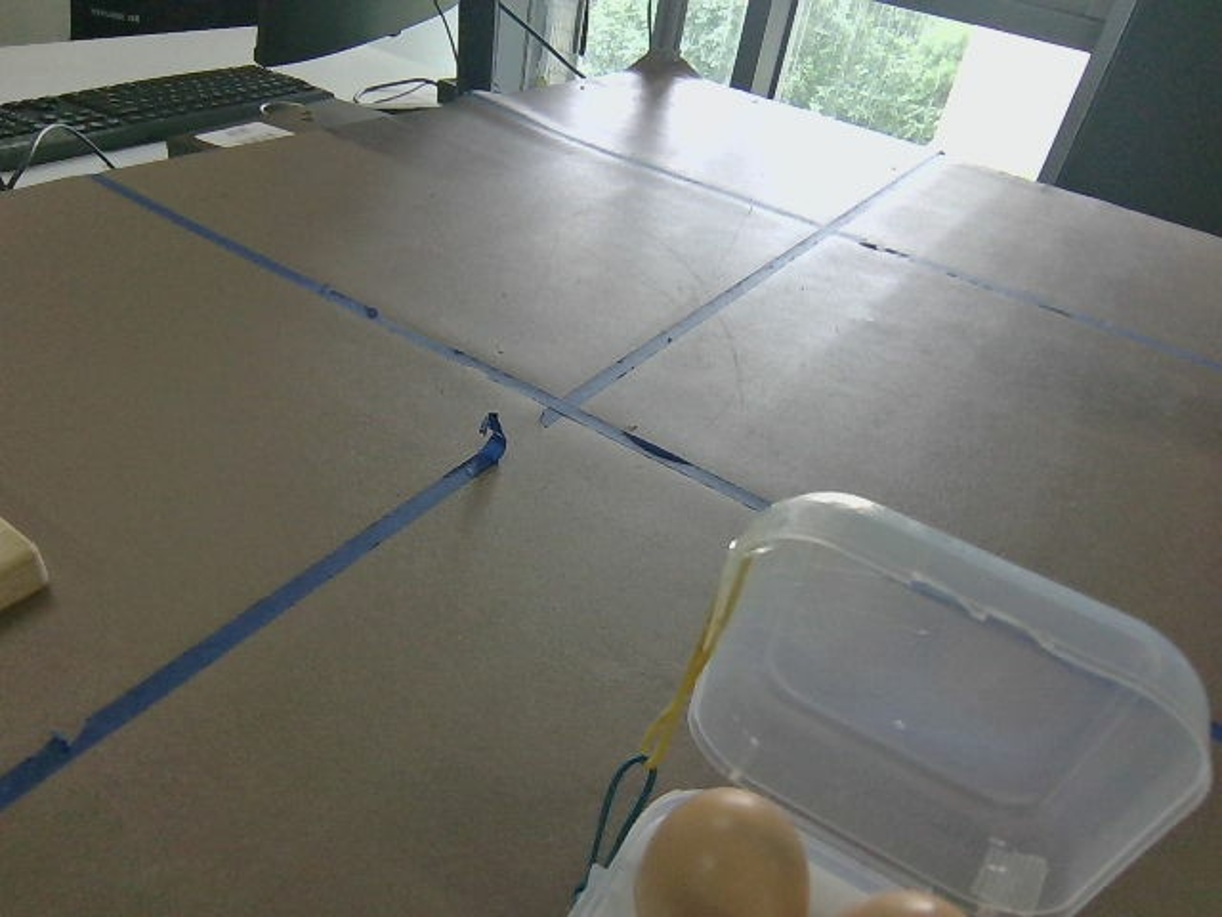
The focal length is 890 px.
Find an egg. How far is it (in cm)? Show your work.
Location: (728, 858)
Edges: (644, 852), (804, 852)
Size in the image = 804 - 644 = 160 px
Physical size ~ 3.8 cm
Distance from the camera = focal length * physical size / size in the image = 890 * 3.8 / 160 = 21.1 cm
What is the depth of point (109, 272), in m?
0.505
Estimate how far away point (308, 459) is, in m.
0.395
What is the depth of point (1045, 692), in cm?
23.4
